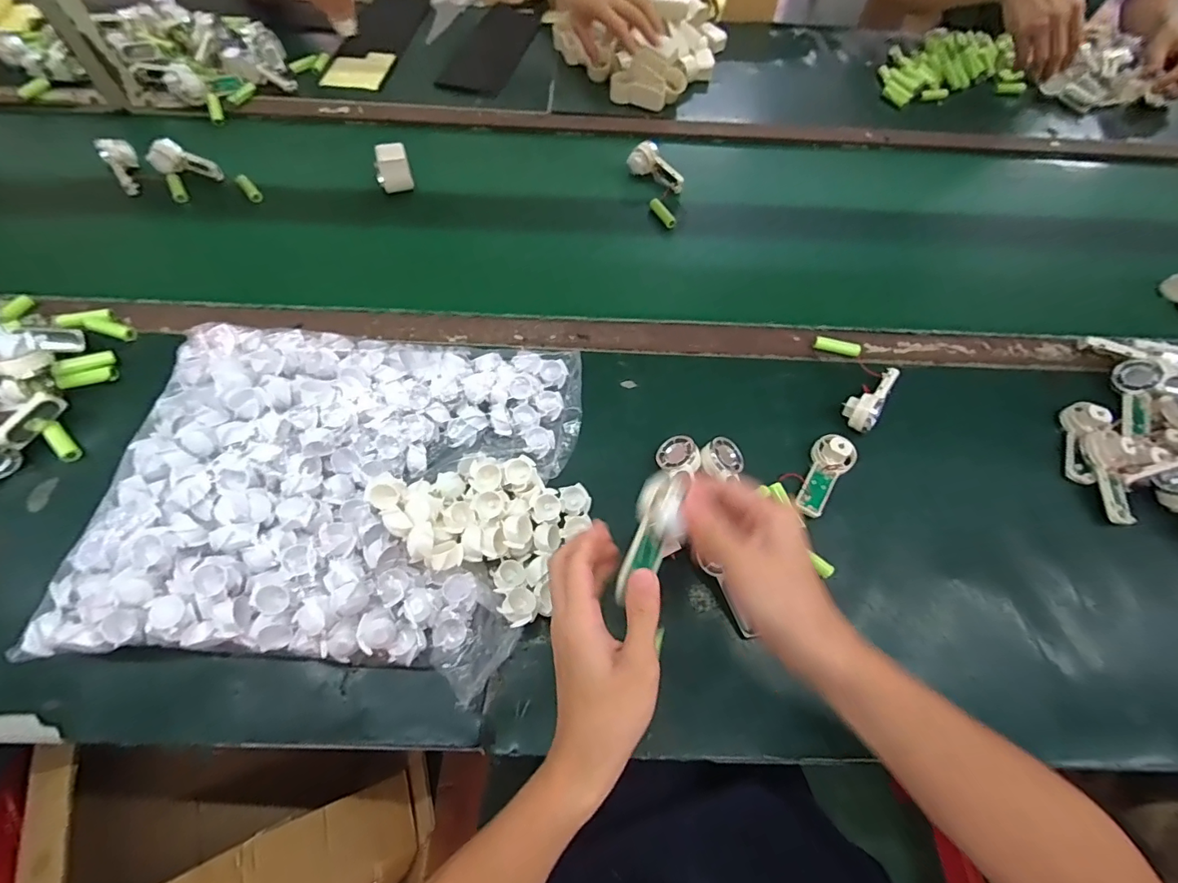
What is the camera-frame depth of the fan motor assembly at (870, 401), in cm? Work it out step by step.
Edges: (890, 367), (858, 433)
Actual span across the line of sight ≈ 7.8 cm
Span in the image = √((890 − 858)² + (433 − 367)²) = 73 px
Focal length ≈ 500 px
Depth = focal length × actual span ÷ span in the image = 500 × 7.8 ÷ 73 = 53.4 cm
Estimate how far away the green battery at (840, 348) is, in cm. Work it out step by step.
Edges: (813, 342), (862, 352)
Actual span across the line of sight ≈ 5.8 cm
Span in the image = √((862 − 813)² + (352 − 342)²) = 50 px
Depth = focal length × actual span ÷ span in the image = 500 × 5.8 ÷ 50 = 58.0 cm
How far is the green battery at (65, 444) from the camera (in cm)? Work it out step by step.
Edges: (46, 424), (76, 461)
Actual span across the line of sight ≈ 4.7 cm
Span in the image = √((76 − 46)² + (461 − 424)²) = 48 px
Depth = focal length × actual span ÷ span in the image = 500 × 4.7 ÷ 48 = 49.0 cm
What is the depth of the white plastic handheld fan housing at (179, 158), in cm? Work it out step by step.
Edges: (151, 143), (223, 181)
Actual span across the line of sight ≈ 11.3 cm
Span in the image = √((223 − 151)² + (181 − 143)²) = 81 px
Depth = focal length × actual span ÷ span in the image = 500 × 11.3 ÷ 81 = 69.8 cm
